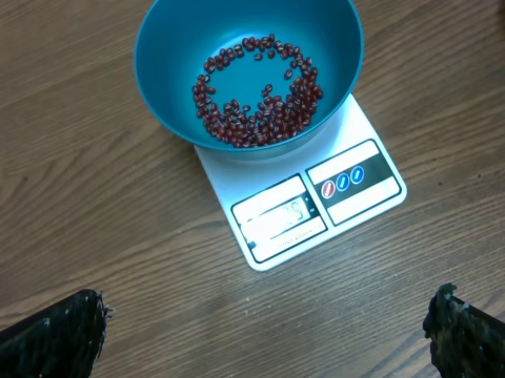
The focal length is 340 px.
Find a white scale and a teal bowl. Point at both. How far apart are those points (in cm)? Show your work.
White scale: pixel (298, 195), depth ≈ 29.6 cm
Teal bowl: pixel (190, 27), depth ≈ 28.9 cm
Gap in the image plane ≈ 17.0 cm
Depth gap = 29.6 − 28.9 = 0.7 cm
Straight-line distance = √(gap in the image plane² + depth gap²) = √(17.0² + 0.7²) = 17.0 cm
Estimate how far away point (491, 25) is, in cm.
35.1
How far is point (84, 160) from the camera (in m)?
0.344
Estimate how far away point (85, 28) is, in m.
0.390
